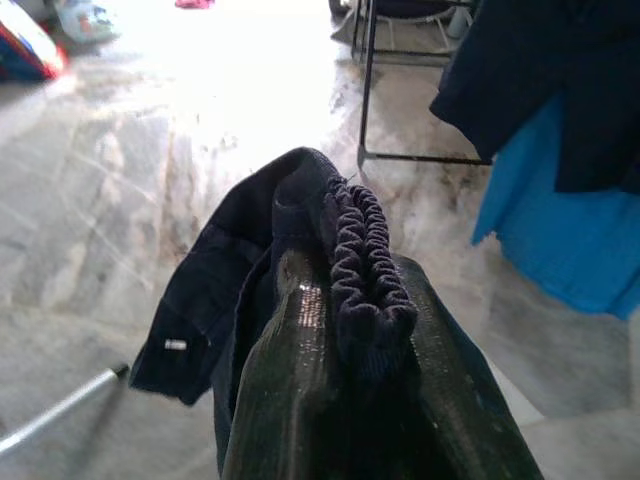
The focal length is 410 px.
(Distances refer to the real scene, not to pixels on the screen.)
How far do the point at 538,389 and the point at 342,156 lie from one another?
797mm

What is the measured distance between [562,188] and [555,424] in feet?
1.485

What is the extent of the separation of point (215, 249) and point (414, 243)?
0.882 m

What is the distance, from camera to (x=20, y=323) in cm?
83.6

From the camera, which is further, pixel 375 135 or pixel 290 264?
pixel 375 135

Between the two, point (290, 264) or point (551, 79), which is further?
point (551, 79)

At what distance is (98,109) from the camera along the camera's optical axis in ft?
4.457

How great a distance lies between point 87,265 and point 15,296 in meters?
0.149

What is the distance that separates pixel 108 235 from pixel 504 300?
951 millimetres

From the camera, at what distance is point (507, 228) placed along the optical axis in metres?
0.934

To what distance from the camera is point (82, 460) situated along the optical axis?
2.202 ft

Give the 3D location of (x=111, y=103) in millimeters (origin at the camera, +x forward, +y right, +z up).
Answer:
(1386, -721, 464)

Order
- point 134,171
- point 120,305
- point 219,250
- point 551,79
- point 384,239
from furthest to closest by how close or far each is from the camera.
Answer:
point 134,171 > point 120,305 > point 551,79 > point 219,250 > point 384,239

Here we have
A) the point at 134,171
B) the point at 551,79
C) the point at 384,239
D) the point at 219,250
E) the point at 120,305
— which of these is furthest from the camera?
the point at 134,171

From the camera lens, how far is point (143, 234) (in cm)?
100.1

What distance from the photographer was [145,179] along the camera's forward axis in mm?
1132

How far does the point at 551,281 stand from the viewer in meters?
0.874

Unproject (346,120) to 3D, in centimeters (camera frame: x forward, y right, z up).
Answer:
(138.0, 8.1, 40.2)

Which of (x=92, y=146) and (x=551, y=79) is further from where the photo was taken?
(x=92, y=146)

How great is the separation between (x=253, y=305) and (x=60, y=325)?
88.0 centimetres

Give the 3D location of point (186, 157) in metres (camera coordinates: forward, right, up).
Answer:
(1.206, -0.403, 0.242)

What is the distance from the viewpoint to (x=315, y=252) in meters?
0.080

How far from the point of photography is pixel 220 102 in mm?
1420
